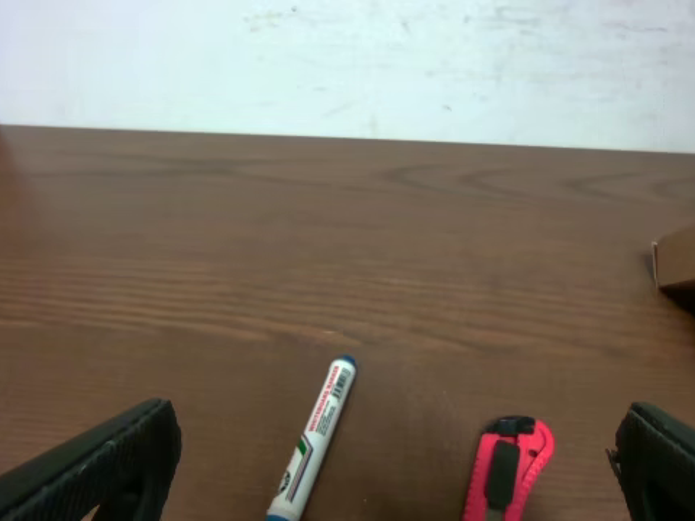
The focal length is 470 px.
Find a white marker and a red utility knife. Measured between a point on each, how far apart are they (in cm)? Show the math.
White marker: pixel (297, 482), depth ≈ 22.3 cm
Red utility knife: pixel (516, 440), depth ≈ 24.7 cm
Gap across the image ≈ 11.1 cm
Depth gap = 24.7 - 22.3 = 2.4 cm
Total distance = sqrt(gap across the image^2 + depth gap^2) = sqrt(11.1^2 + 2.4^2) = 11.4 cm
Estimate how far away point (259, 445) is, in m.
0.25
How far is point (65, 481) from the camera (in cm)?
6.6
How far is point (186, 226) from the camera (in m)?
0.43
